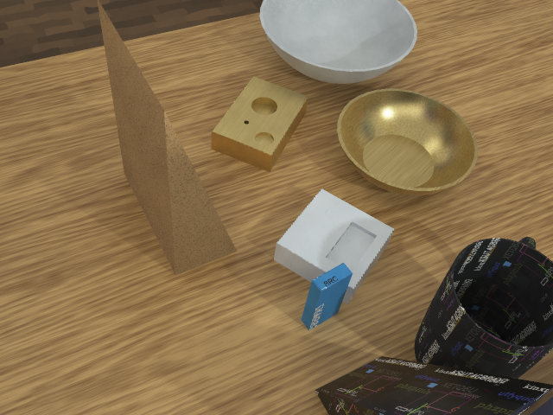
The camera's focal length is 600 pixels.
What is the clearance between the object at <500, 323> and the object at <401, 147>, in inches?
3 inches.
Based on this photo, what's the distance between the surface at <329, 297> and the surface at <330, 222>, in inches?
3 inches.
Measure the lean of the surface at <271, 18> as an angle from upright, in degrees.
32°.
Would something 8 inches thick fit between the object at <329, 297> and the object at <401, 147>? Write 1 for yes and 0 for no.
0
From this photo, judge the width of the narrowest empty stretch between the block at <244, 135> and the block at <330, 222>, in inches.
2 inches.
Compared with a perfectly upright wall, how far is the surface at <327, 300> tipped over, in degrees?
0°.
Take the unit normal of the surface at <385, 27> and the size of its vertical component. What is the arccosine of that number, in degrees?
52°.
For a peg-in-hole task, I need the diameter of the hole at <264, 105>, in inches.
1 inch.
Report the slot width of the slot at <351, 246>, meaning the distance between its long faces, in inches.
1 inch.
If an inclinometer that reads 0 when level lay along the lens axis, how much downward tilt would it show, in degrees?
52°.
